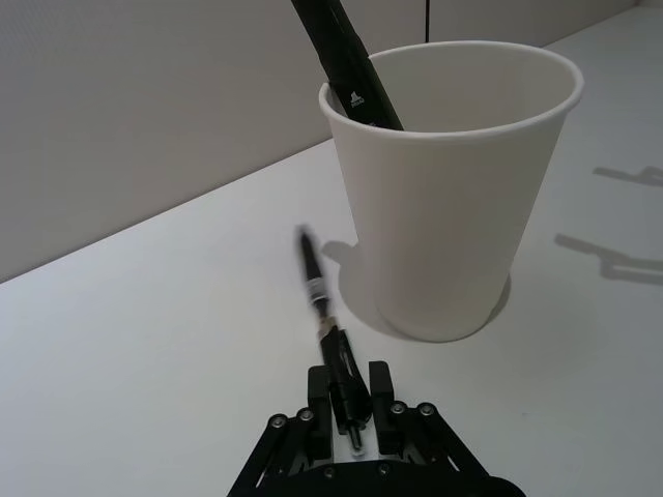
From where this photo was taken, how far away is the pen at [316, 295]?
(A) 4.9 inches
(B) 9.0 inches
B
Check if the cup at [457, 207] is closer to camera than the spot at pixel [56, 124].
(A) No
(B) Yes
B
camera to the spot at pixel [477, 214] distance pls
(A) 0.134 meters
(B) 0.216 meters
A
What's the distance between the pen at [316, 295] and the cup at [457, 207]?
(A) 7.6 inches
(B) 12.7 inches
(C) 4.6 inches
C
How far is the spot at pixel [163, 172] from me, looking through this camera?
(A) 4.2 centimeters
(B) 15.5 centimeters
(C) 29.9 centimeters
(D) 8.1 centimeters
C
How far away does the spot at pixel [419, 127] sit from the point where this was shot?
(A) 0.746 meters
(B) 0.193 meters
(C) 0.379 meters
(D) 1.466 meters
B
